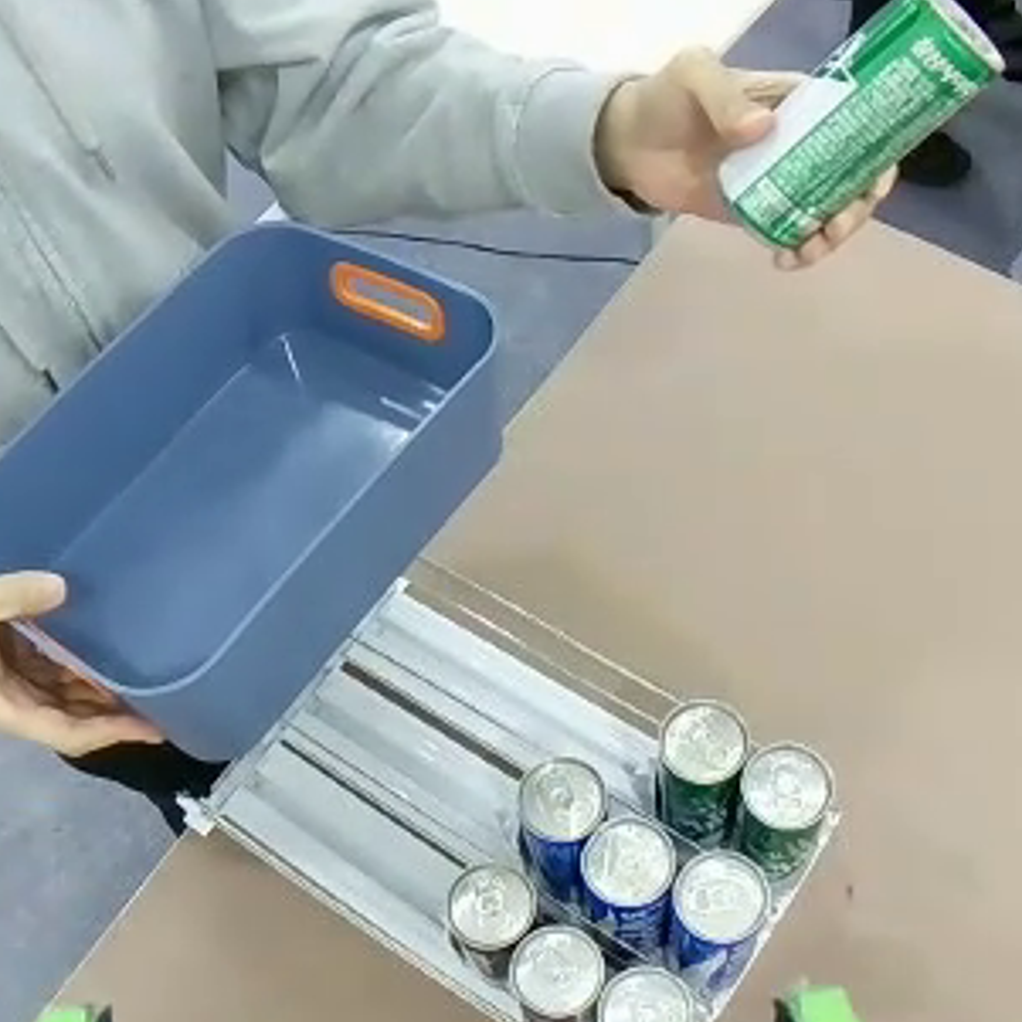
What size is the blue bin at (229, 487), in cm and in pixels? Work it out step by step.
Physical span ≈ 28.9 cm
Edges: (74, 663), (407, 268)
Apparent span = √((407 − 74)² + (663 − 268)²) = 517 px
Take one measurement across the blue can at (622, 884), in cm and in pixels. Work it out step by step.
Physical span ≈ 4.8 cm
Edges: (582, 879), (670, 891)
Apparent span = √((670 − 582)² + (891 − 879)²) = 89 px
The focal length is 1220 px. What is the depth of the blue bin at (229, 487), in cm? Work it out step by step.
Distance = focal length × physical span / apparent span = 1220 × 28.9 / 517 = 68.2 cm
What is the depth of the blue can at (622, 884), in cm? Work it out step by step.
Distance = focal length × physical span / apparent span = 1220 × 4.8 / 89 = 65.8 cm
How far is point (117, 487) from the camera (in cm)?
70.9
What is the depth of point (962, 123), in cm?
233.8
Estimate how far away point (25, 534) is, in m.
0.659
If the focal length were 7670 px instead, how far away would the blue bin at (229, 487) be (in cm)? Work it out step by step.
Distance = focal length × physical span / apparent span = 7670 × 28.9 / 517 = 428.7 cm
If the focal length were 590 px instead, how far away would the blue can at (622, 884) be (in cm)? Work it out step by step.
Distance = focal length × physical span / apparent span = 590 × 4.8 / 89 = 31.8 cm
